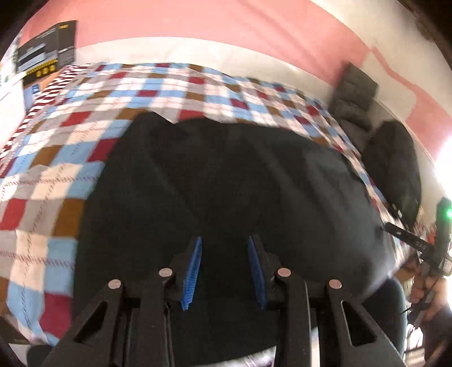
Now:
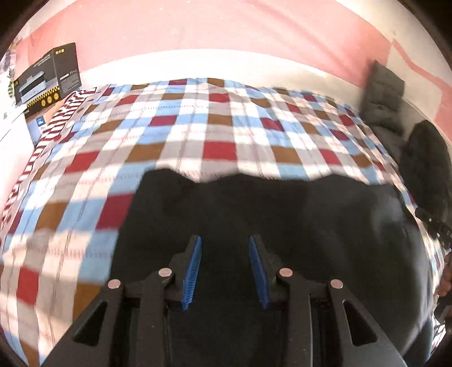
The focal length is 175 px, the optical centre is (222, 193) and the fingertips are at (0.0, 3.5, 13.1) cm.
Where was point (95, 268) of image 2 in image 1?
[82, 189]
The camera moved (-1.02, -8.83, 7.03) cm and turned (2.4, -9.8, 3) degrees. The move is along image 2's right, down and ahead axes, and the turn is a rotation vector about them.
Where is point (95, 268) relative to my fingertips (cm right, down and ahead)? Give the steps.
In image 1: (82, 189)
Lens distortion: too large to triangulate
Estimated depth: about 16.9 cm
Right of the camera: about -16.9 cm
Down from the camera: about 9.9 cm
Offset = (right, down, depth) - fingertips = (-16.9, 9.9, 16.9) - (0.0, 3.5, 13.1) = (-16.9, 6.4, 3.8) cm
Would the fingertips close on that exact spot? no
